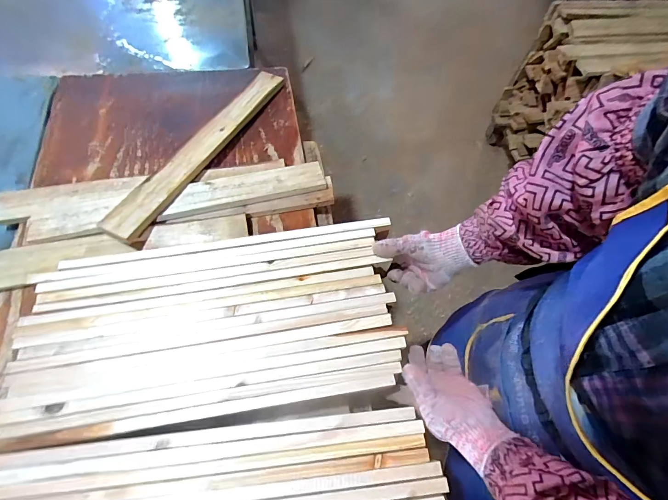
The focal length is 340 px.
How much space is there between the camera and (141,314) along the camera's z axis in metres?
0.48

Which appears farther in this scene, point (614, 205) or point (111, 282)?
point (111, 282)

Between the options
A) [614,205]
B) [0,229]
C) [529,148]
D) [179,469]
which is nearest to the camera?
[614,205]

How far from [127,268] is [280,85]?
0.53 meters

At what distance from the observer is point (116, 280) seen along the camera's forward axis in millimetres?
495

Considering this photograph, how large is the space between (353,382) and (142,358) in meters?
0.28

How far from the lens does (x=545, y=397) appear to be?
0.34 meters

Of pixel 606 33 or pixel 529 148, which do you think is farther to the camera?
pixel 529 148

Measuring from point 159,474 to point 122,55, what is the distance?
2.863ft

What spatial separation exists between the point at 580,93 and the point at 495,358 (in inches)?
41.25

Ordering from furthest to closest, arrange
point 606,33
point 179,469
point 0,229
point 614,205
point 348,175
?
point 348,175 → point 606,33 → point 0,229 → point 179,469 → point 614,205

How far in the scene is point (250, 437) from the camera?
0.42 m

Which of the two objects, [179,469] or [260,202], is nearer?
[179,469]

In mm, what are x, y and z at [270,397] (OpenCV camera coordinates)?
(-82, 189, 442)

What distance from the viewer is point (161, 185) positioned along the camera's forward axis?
59.9cm

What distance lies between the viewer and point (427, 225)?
4.977 ft

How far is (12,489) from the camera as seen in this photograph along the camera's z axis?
15.05 inches

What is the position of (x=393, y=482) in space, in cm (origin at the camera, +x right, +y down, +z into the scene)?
(7.0, 27.5, 40.7)

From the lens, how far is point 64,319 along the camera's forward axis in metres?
0.47

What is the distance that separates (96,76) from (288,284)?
2.331 feet

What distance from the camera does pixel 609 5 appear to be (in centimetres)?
117.7

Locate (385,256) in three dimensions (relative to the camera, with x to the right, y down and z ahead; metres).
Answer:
(0.079, 0.010, 0.534)

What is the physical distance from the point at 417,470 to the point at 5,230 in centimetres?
75.1
